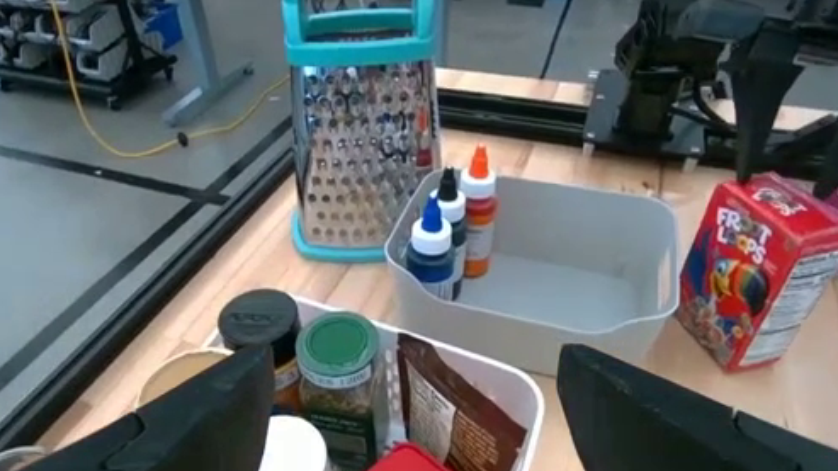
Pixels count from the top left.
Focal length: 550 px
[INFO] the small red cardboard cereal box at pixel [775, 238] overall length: 13 centimetres
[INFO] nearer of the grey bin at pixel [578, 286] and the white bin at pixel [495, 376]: The white bin
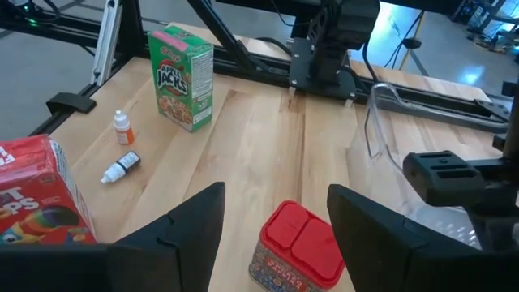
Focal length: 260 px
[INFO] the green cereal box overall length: 13 centimetres
